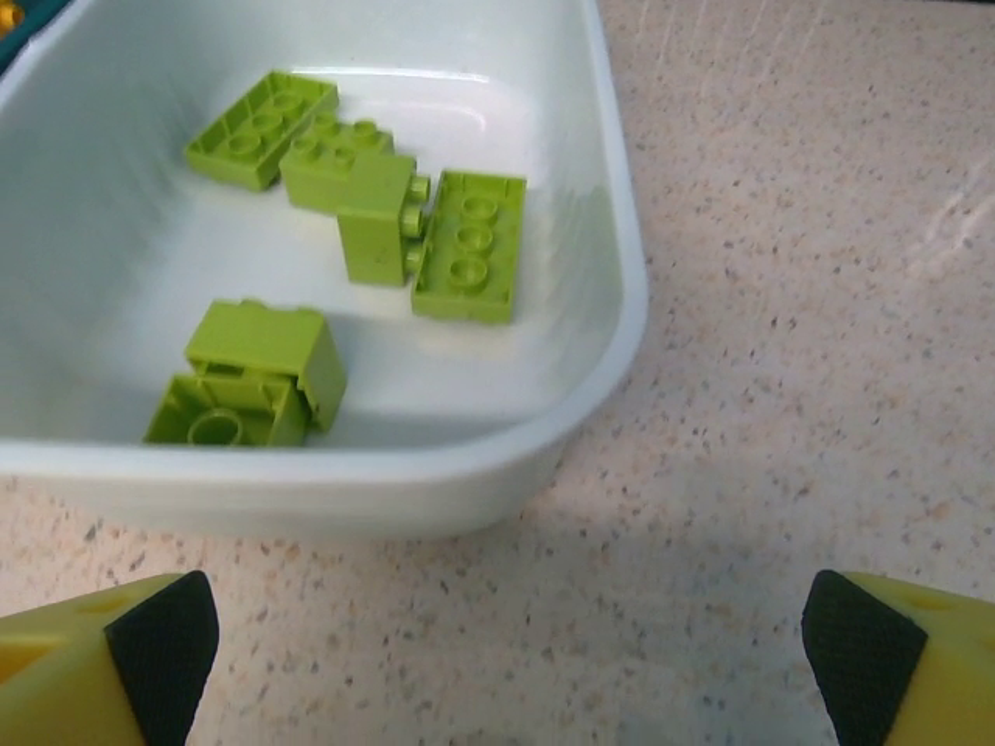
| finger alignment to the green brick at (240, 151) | Left by 98 mm and up by 49 mm |
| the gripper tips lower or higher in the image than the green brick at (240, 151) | Lower |
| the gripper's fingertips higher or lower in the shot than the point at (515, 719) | Higher |
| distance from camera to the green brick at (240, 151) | 223 mm |
